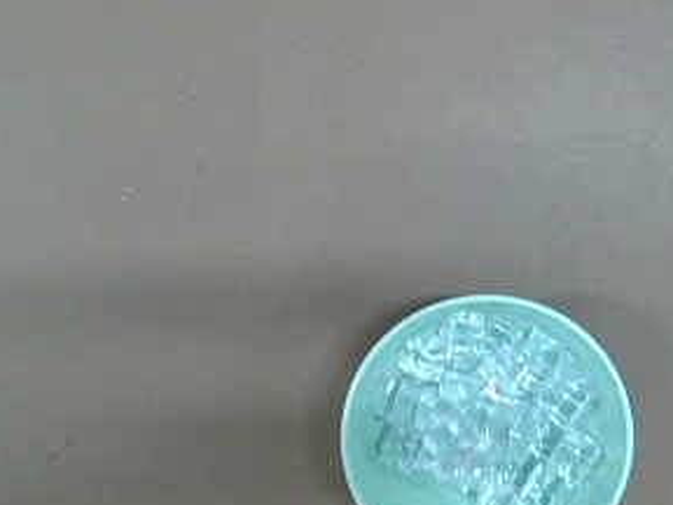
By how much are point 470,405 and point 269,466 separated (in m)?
0.114

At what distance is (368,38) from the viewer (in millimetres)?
458

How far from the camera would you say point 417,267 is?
461mm

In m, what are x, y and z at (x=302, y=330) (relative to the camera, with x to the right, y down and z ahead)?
(-0.016, 0.040, 0.473)

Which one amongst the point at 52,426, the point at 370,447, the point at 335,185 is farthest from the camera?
the point at 52,426

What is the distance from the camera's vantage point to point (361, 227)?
46.5cm

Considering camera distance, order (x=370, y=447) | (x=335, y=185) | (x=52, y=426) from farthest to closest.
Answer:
(x=52, y=426) → (x=335, y=185) → (x=370, y=447)

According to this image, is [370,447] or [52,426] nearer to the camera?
[370,447]

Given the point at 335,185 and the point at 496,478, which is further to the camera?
the point at 335,185

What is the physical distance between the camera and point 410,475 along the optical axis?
17.28 inches

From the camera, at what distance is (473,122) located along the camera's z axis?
1.483 ft

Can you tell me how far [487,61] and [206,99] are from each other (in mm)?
143

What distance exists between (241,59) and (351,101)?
0.059m

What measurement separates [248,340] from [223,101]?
122 mm

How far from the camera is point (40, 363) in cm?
49.7

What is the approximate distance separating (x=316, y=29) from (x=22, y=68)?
5.97 inches

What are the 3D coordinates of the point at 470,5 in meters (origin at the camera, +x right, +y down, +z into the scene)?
(0.068, -0.123, 0.449)

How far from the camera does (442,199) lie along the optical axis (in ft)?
1.499

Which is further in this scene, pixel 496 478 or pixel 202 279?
pixel 202 279

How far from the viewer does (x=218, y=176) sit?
0.475m

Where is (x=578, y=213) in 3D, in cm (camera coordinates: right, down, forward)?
(12.2, -2.0, 44.6)

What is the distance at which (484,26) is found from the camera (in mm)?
448

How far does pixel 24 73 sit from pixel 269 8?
0.426 feet
